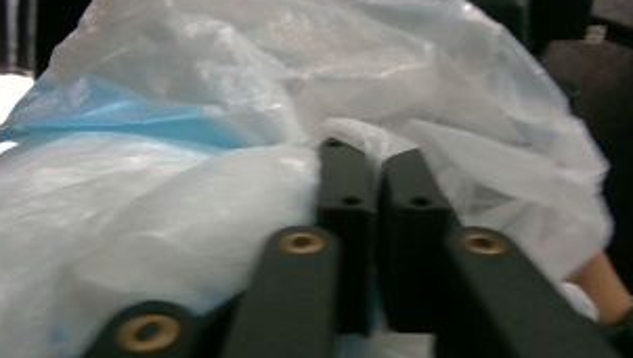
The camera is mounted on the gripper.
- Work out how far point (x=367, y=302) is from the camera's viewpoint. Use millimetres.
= 83
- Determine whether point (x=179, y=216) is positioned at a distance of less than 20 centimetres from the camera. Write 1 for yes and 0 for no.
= 1
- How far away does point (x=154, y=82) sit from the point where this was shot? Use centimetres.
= 13.2
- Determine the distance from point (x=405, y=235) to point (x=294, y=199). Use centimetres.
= 2.2
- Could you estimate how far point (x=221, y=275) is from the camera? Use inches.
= 3.0
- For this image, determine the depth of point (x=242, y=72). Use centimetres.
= 12.9
